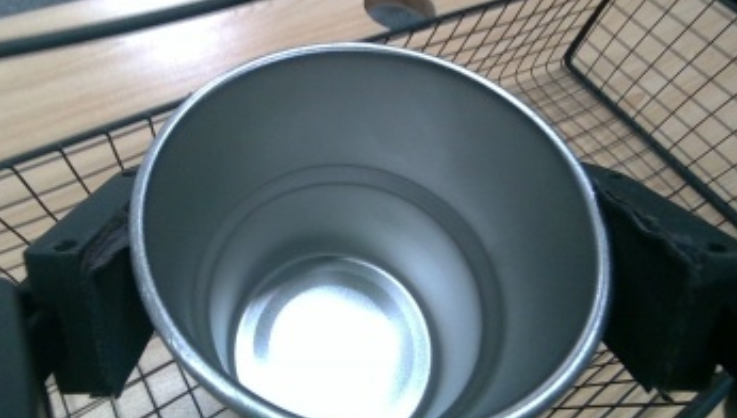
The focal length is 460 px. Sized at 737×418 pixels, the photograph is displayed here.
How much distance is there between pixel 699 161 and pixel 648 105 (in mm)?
44

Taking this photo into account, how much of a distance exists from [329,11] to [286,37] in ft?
0.13

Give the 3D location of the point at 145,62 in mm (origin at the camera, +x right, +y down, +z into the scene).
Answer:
(-125, -82, 249)

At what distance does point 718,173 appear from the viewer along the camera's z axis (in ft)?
0.90

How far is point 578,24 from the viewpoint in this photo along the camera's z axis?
1.065 feet

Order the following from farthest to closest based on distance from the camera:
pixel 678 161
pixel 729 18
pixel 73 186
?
pixel 729 18
pixel 678 161
pixel 73 186

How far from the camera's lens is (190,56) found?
0.841ft

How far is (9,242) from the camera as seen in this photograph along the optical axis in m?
0.19

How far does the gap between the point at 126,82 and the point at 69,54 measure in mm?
38

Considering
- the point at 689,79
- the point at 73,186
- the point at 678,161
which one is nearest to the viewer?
the point at 73,186

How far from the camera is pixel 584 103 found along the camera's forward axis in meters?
0.29

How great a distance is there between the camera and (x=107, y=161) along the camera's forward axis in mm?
215

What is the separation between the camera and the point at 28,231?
0.19 m

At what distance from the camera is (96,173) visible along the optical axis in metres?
0.21

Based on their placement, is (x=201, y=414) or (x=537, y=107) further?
(x=537, y=107)

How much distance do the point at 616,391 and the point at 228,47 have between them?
10.26 inches

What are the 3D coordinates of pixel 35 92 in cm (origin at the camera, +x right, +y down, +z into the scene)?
(-17.4, -6.1, 22.7)

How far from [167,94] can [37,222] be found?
0.09m

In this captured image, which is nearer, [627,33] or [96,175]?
[96,175]

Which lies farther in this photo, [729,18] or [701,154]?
[729,18]

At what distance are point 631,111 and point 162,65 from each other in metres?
0.28

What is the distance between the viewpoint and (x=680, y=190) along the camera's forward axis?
26.5 cm

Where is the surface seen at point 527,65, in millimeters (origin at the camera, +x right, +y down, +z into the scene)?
(100, -91, 297)
